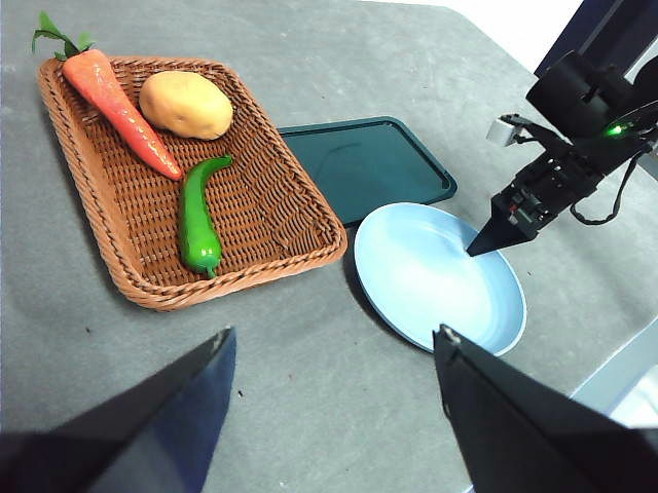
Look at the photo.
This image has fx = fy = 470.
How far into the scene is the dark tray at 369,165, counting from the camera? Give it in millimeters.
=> ~607 millimeters
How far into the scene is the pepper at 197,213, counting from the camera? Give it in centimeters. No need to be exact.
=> ~40 centimeters
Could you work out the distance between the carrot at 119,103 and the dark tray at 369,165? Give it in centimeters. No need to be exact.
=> ~30 centimeters
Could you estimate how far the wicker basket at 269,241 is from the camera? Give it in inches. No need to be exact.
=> ~18 inches
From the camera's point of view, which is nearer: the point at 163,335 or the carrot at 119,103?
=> the point at 163,335
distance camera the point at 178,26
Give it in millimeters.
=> ~665 millimeters
